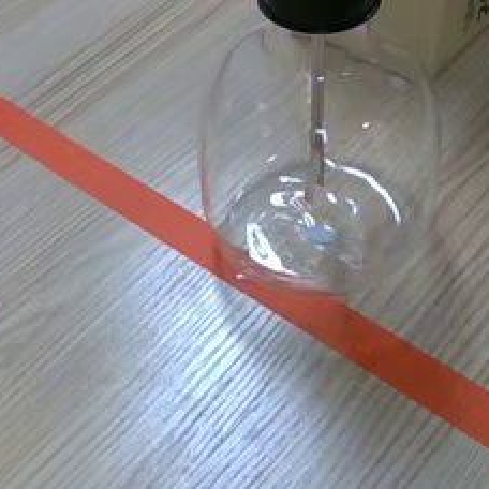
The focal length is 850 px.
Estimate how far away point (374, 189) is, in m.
0.318
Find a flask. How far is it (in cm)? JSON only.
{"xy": [320, 127], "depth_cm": 29.7}
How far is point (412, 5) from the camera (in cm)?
39.7
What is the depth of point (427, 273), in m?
0.349
